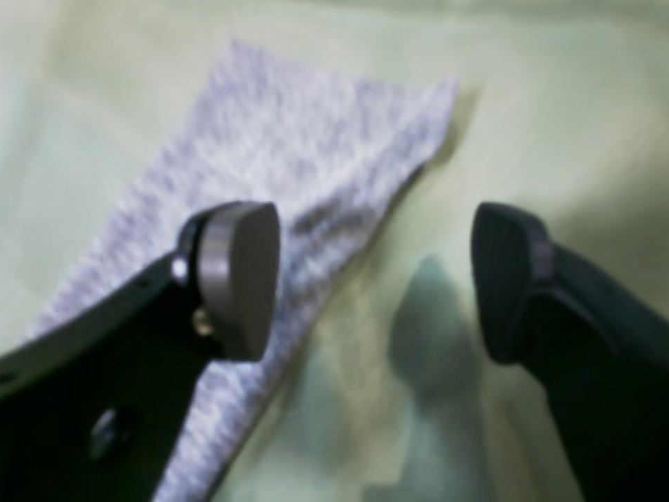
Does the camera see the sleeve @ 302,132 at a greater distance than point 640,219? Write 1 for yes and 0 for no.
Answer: 1
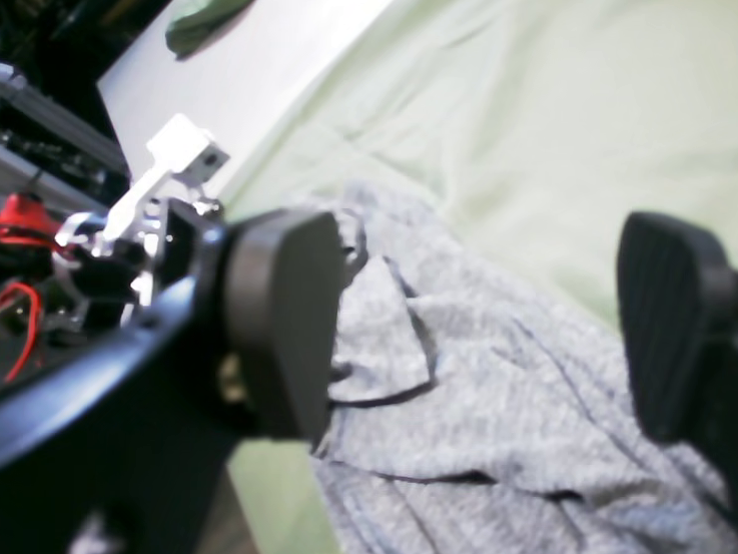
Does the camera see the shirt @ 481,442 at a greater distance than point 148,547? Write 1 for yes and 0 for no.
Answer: 1
